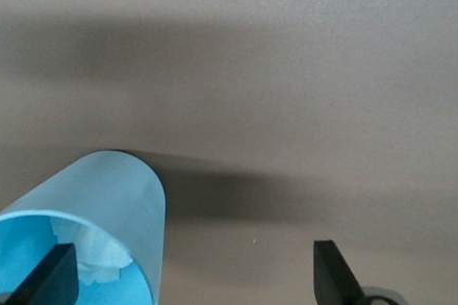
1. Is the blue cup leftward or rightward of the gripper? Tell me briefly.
My answer: left.
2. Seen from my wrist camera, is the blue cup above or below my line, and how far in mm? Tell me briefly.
Go 20 mm up.
